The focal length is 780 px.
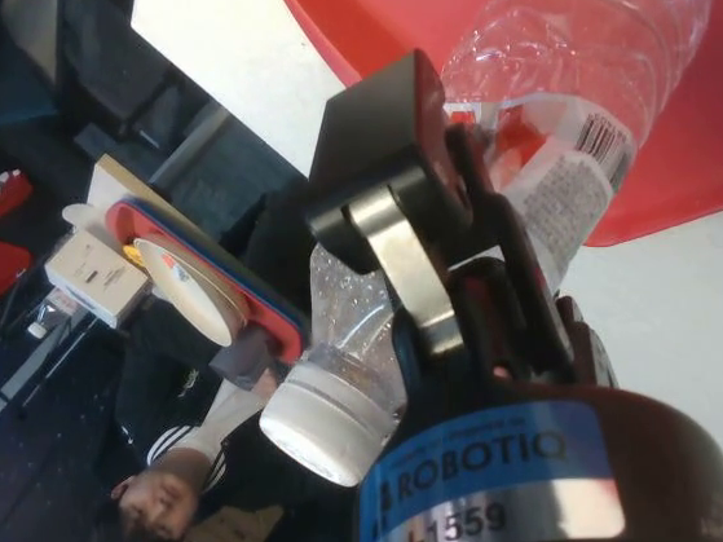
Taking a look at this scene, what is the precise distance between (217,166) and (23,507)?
2317 millimetres

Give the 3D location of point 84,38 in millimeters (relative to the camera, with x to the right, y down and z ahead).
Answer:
(-501, -422, 1460)

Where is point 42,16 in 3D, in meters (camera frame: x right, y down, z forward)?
(-0.763, -0.609, 1.927)

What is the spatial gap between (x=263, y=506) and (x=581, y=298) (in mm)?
1562

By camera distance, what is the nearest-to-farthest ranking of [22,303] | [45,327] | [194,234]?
[194,234], [45,327], [22,303]

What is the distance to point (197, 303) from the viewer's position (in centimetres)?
134.8

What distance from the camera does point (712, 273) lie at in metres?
0.436

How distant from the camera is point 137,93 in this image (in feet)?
4.967

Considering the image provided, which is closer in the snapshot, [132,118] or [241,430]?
[132,118]

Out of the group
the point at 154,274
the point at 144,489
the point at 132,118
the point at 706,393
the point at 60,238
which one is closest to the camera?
the point at 706,393

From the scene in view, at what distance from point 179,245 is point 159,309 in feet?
1.840

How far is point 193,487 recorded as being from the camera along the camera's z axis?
1799 millimetres

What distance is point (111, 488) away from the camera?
77.28 inches

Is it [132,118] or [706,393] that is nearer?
[706,393]

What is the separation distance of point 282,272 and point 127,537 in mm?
683

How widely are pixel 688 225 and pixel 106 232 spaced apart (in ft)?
3.736

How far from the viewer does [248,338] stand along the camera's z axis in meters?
1.327

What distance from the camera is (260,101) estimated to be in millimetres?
586

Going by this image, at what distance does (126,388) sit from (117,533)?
0.314 m

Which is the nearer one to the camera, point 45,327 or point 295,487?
point 45,327

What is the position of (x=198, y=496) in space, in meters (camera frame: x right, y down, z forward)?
(-0.371, 0.514, 1.808)

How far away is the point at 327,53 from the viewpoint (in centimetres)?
43.6

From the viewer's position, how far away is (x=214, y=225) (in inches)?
134.52
